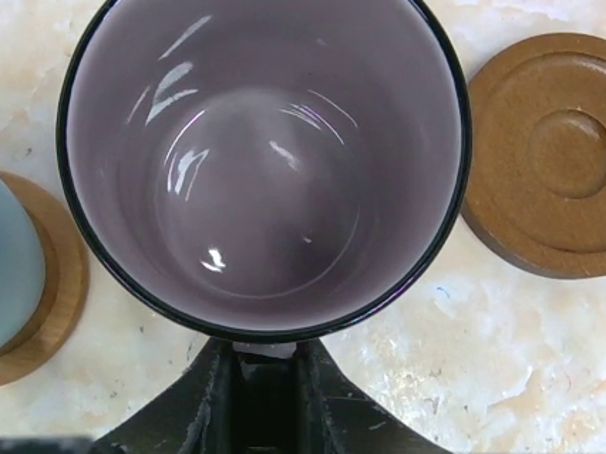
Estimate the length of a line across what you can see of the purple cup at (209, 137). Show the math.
True size ≈ 8.6 cm
Edges: (56, 137), (470, 137)
Size in pixels = 470 − 56 = 414 px
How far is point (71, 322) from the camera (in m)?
0.225
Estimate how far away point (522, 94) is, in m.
0.243
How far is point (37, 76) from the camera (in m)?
0.242
